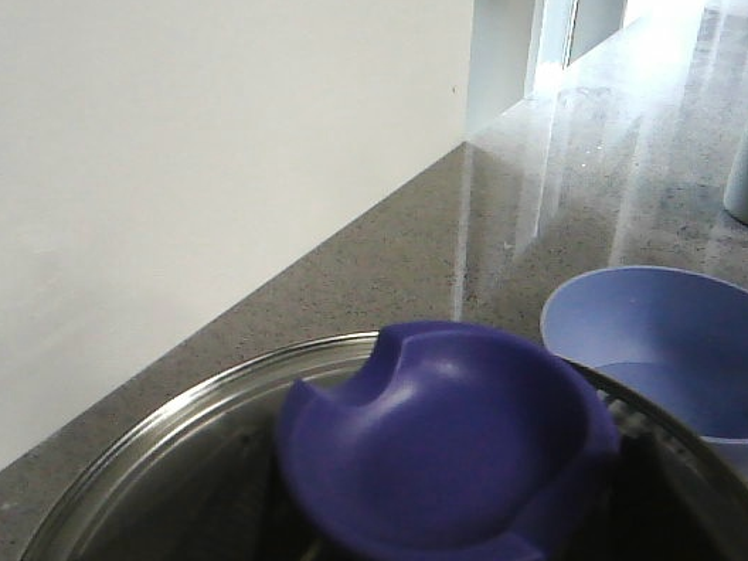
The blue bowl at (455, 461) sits 0.004 m from the gripper's fingertips.
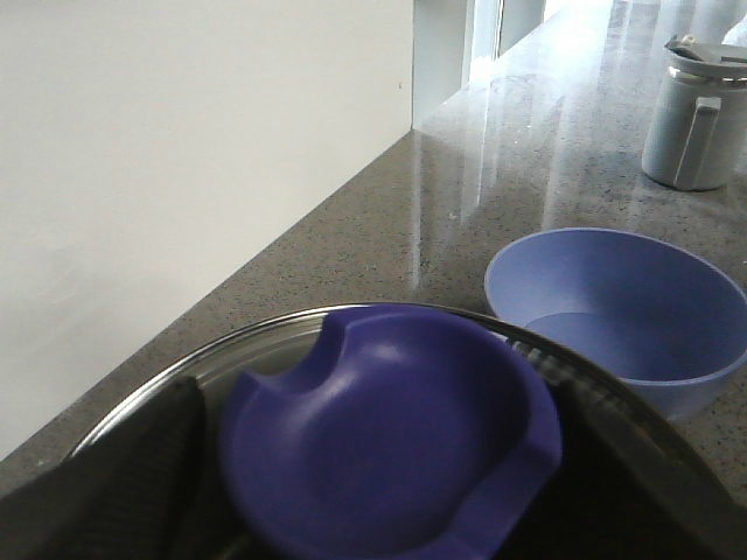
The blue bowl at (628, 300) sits 0.343 m from the gripper's fingertips.
